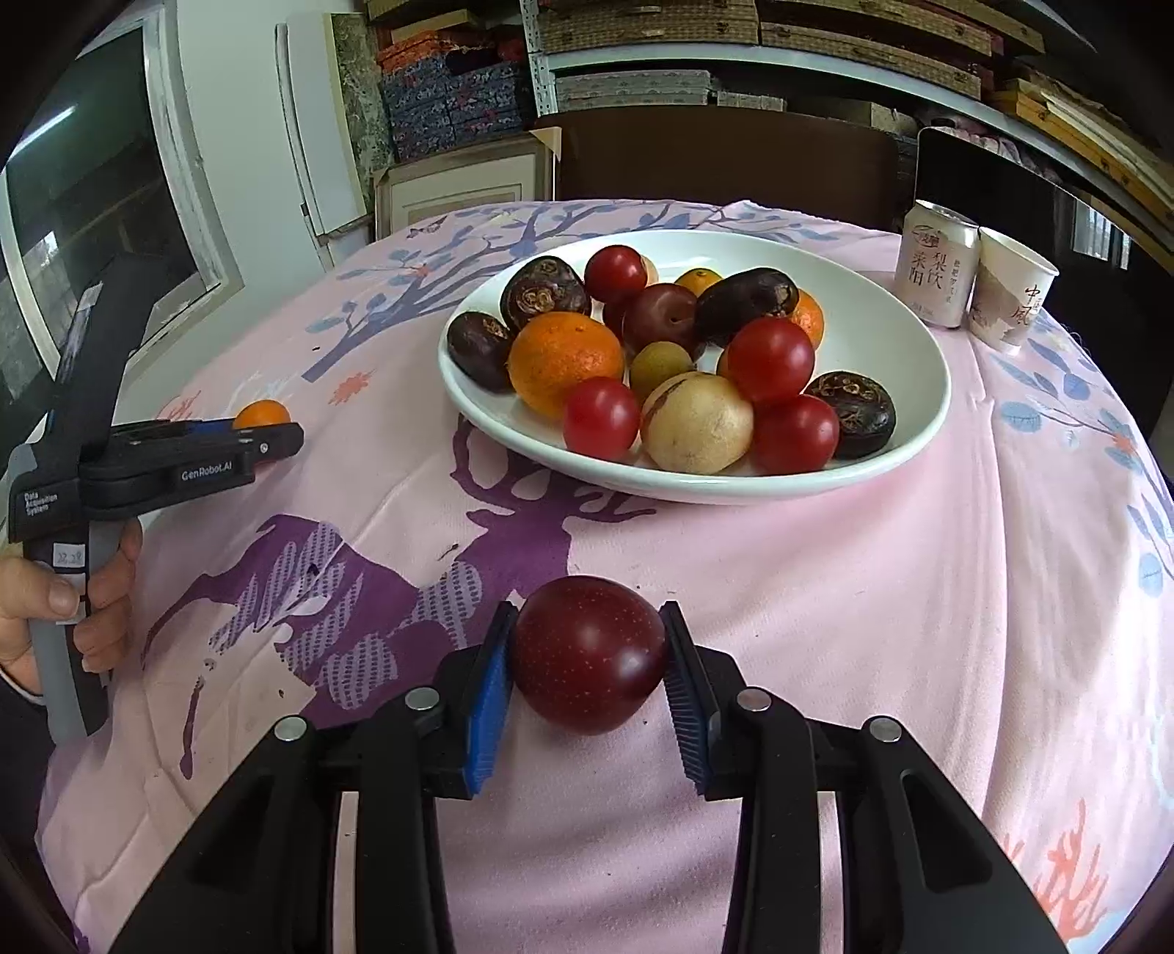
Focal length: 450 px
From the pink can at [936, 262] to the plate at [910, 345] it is 119 millimetres.
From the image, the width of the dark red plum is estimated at 37 millimetres.
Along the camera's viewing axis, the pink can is 215 millimetres out.
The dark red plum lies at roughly 95 millimetres from the camera.
